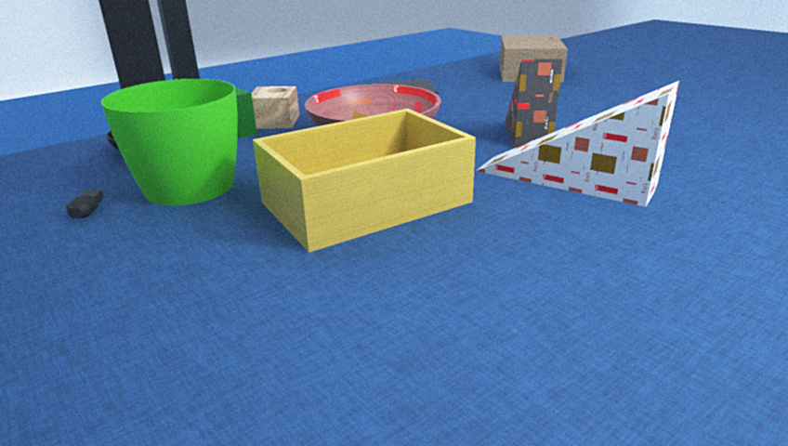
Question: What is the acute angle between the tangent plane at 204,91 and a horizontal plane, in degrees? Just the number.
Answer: 86

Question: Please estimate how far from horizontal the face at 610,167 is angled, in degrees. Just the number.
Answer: 90

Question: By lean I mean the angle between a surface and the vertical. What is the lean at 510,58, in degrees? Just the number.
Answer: 0

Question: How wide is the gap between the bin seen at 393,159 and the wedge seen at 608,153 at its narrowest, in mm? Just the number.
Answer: 54

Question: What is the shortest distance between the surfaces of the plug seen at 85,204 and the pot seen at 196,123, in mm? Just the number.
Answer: 34

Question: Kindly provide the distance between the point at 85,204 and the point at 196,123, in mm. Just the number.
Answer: 139

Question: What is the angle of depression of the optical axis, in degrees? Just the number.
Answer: 28

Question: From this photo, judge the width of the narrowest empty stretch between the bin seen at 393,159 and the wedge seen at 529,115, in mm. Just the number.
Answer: 138

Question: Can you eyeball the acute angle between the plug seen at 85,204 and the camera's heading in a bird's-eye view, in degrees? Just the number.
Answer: 0

